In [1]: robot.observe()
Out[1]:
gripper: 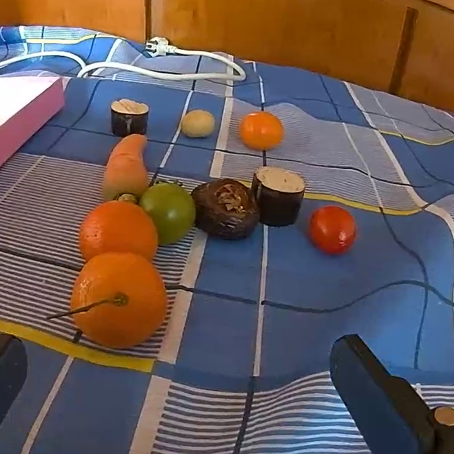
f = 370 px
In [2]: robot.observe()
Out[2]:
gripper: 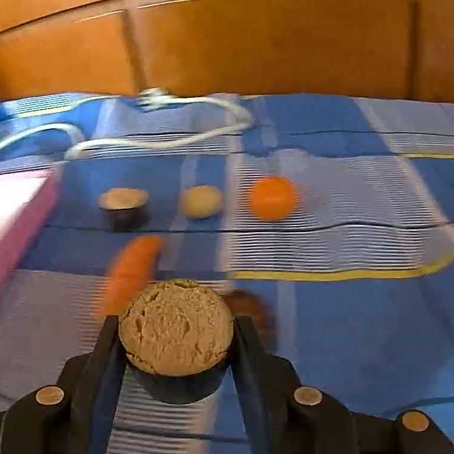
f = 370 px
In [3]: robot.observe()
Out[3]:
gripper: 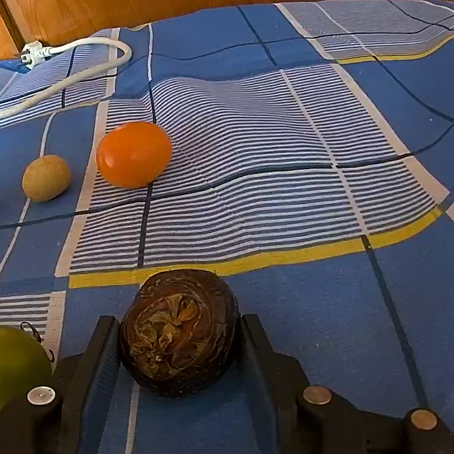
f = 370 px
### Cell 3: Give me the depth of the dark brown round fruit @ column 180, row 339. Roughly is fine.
roughly 103 mm

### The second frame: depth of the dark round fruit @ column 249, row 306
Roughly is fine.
roughly 186 mm

